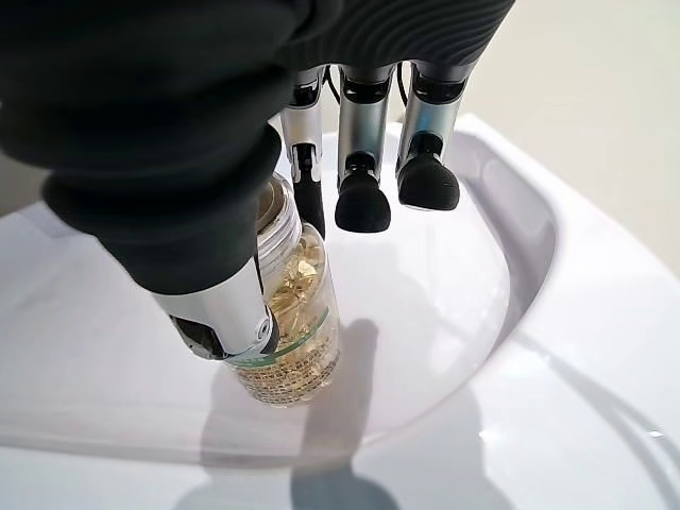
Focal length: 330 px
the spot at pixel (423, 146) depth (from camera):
121mm
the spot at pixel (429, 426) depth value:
113mm
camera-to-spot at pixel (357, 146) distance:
128mm
